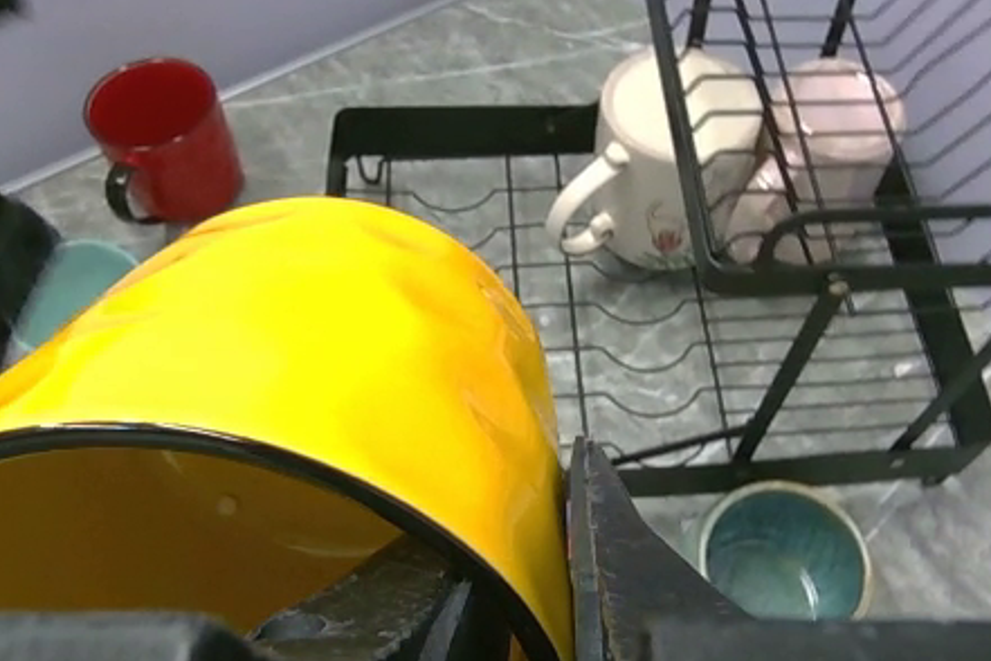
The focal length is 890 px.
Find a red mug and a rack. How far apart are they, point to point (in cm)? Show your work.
Red mug: at (156, 111), depth ~ 65.0 cm
Rack: at (675, 372), depth ~ 59.1 cm
Offset in the image plane ~ 42.3 cm
Depth offset = 65.0 - 59.1 = 5.9 cm
Straight-line distance = sqrt(offset in the image plane**2 + depth offset**2) = sqrt(42.3**2 + 5.9**2) = 42.7 cm
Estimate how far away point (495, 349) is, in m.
0.129
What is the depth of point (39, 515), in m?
0.122
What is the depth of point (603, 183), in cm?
54.5
